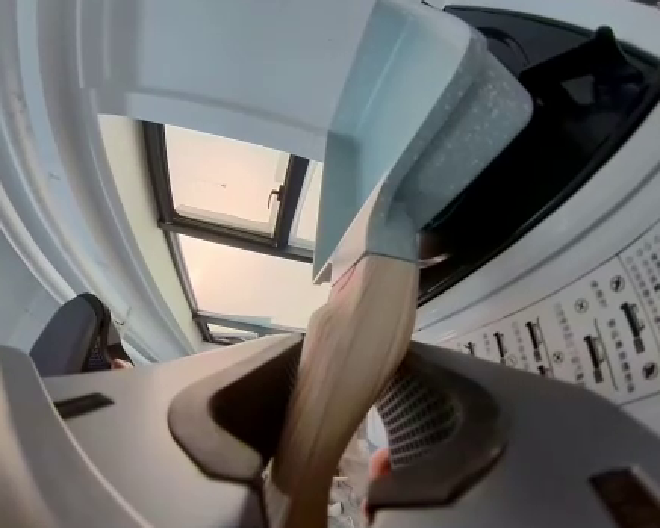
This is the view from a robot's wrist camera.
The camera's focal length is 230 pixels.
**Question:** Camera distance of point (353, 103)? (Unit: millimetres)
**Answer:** 175 mm

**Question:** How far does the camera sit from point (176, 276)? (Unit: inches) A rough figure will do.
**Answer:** 81 in

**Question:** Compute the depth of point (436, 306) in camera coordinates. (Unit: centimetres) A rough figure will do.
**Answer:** 13 cm

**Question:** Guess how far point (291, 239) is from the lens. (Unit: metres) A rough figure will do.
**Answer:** 1.71 m

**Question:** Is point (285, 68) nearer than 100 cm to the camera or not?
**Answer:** yes

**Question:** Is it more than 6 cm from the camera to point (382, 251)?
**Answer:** yes

